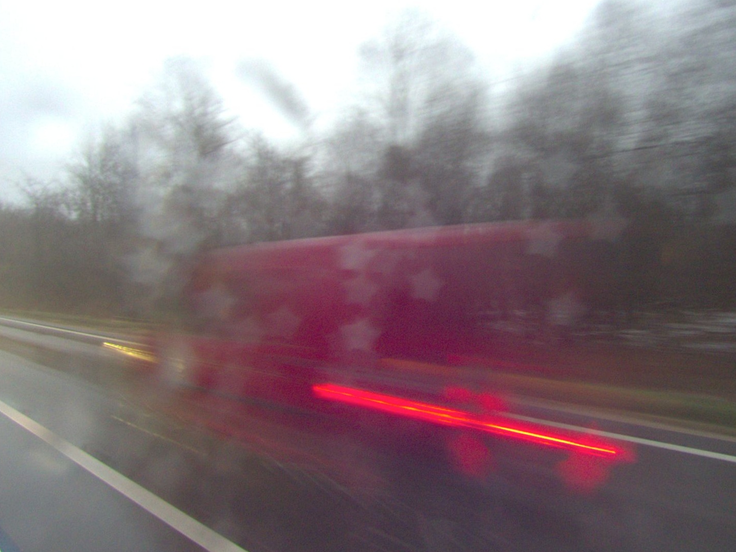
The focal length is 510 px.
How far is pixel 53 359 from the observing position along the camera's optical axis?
10302 millimetres

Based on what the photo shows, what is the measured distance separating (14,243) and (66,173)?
1401 centimetres

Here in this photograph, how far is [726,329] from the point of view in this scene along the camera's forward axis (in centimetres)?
178

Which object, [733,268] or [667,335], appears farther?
[667,335]

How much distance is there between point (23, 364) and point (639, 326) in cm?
1059

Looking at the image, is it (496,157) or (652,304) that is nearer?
(652,304)

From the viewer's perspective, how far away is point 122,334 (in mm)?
15349

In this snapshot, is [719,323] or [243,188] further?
[243,188]

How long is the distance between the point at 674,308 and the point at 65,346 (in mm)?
13302

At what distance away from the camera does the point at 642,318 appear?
6.46 feet

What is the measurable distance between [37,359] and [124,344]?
2.49m

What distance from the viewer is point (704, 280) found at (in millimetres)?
1848

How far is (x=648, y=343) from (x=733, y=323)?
0.95 feet

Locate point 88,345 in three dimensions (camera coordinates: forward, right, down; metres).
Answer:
(12.14, -6.41, 1.56)

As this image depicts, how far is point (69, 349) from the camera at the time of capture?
11.6 metres

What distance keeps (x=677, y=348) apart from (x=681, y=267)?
30 cm

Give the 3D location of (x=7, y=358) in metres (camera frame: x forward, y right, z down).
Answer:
(10.39, -7.02, 1.56)

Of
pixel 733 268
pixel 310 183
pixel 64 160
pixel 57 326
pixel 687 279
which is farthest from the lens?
pixel 64 160

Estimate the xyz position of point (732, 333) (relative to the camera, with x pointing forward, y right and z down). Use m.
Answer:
(1.78, 1.30, 0.20)

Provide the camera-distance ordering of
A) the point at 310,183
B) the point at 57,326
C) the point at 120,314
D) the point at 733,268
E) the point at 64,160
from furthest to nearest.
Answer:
the point at 64,160 > the point at 310,183 > the point at 120,314 > the point at 57,326 > the point at 733,268

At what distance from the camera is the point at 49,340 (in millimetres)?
13706

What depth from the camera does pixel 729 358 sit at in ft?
5.82

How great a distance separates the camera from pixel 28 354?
10905mm
